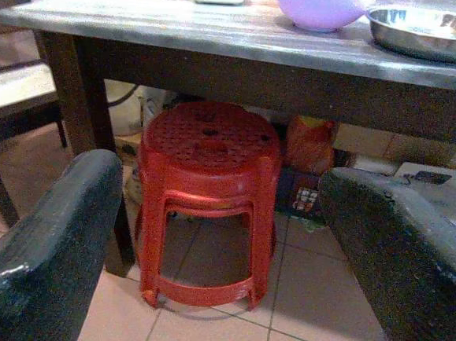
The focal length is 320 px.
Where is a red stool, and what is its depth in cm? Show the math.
Pixel: (209, 160)
Edge pixels: (144, 202), (273, 207)
Size in the image = sqrt((273 - 144)**2 + (207 - 202)**2) = 129 px
Real size ~ 26.5 cm
Distance from the camera = focal length * real size / size in the image = 320 * 26.5 / 129 = 65.7 cm
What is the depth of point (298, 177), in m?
1.023
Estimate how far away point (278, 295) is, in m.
0.873
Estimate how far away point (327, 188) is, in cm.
10.1
